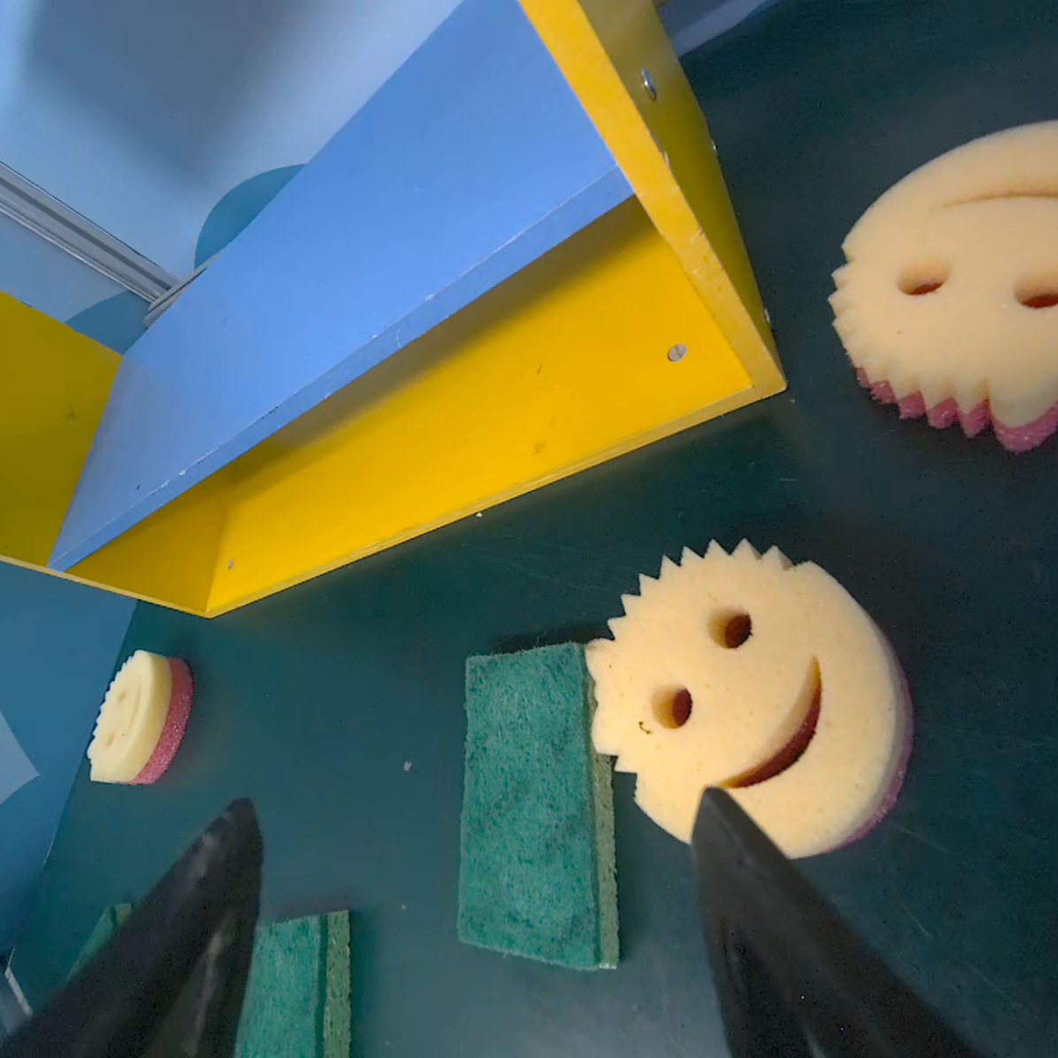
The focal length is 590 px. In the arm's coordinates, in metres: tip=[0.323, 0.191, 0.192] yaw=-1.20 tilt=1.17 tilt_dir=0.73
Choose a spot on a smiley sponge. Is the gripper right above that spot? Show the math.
Smiley sponge: pixel (1026, 273)
Going straight down, the gripper lands at: (785, 856)
Gap right in the image ≈ 0.131 m
Gap up in the image ≈ 0.151 m
Image right, in the arm's axes = (cos(yaw), sin(yaw)) = (cos(-1.20), sin(-1.20)) = (0.362, -0.932)
Image up, in the arm's axes = (-sin(yaw), cos(yaw)) = (0.932, 0.362)
Move = gap right * image right + gap up * image up = 0.131 * (0.362, -0.932) + 0.151 * (0.932, 0.362) = (0.188, -0.067) m
Goal = tip + move = (0.323, 0.191) + (0.188, -0.067) = (0.511, 0.124) m
Length of the move = sqrt(0.188^2 + (-0.067)^2) = 0.200 m
Lined up (within 0.02 m)? 0.200 >= 0.02, so no
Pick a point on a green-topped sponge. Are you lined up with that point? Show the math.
Green-topped sponge: pixel (539, 872)
Going straight down, the gripper lands at: (785, 856)
Gap right in the image ≈ -0.091 m
Gap up in the image ≈ -0.003 m
Image right, in the arm's axes = (cos(yaw), sin(yaw)) = (cos(-1.20), sin(-1.20)) = (0.362, -0.932)
Image up, in the arm's axes = (-sin(yaw), cos(yaw)) = (0.932, 0.362)
Move = gap right * image right + gap up * image up = -0.091 * (0.362, -0.932) + (-0.003) * (0.932, 0.362) = (-0.036, 0.084) m
Goal = tip + move = (0.323, 0.191) + (-0.036, 0.084) = (0.287, 0.275) m
Length of the move = sqrt((-0.036)^2 + 0.084^2) = 0.091 m
Lined up (within 0.02 m)? 0.091 >= 0.02, so no
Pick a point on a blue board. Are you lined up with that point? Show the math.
Blue board: pixel (468, 167)
Going straight down, the gripper lands at: (785, 856)
Gap right in the image ≈ -0.020 m
Gap up in the image ≈ 0.230 m
Image right, in the arm's axes = (cos(yaw), sin(yaw)) = (cos(-1.20), sin(-1.20)) = (0.362, -0.932)
Image up, in the arm's axes = (-sin(yaw), cos(yaw)) = (0.932, 0.362)
Move = gap right * image right + gap up * image up = -0.020 * (0.362, -0.932) + 0.230 * (0.932, 0.362) = (0.207, 0.102) m
Goal = tip + move = (0.323, 0.191) + (0.207, 0.102) = (0.530, 0.293) m
Length of the move = sqrt(0.207^2 + 0.102^2) = 0.231 m
Lined up (within 0.02 m)? 0.231 >= 0.02, so no
